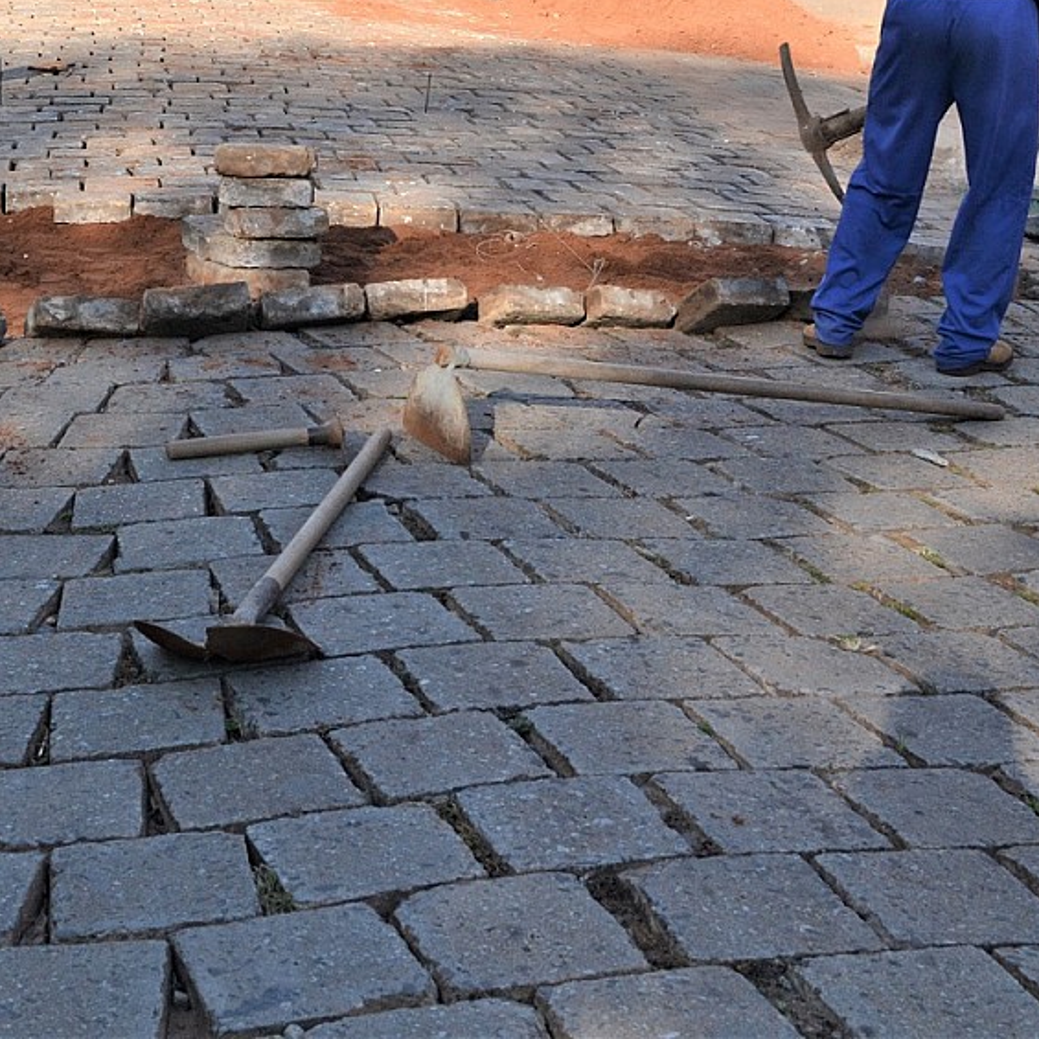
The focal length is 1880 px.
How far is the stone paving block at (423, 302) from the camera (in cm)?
506.6
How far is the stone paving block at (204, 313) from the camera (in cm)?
488.7
